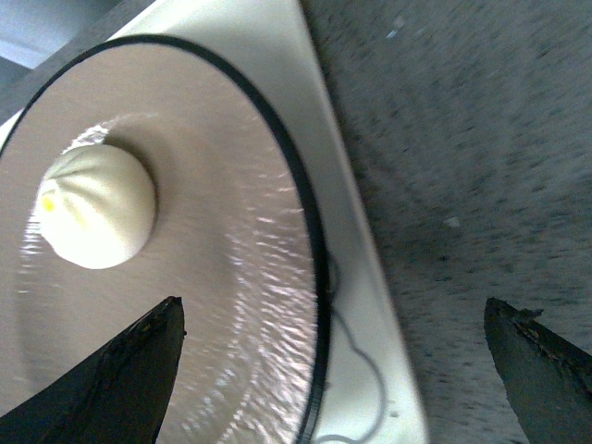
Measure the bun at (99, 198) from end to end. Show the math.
True size ≈ 5.9 cm
Edges: (74, 263), (119, 149)
Size in the image = √((119 - 74)² + (263 - 149)²) = 123 px
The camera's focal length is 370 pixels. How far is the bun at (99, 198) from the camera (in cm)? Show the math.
Depth = focal length × true size / size in the image = 370 × 5.9 / 123 = 17.7 cm
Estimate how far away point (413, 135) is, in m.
0.156
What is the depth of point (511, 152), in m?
0.139
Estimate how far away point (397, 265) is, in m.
0.152
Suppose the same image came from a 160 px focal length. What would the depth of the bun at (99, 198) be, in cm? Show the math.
Depth = focal length × true size / size in the image = 160 × 5.9 / 123 = 7.7 cm
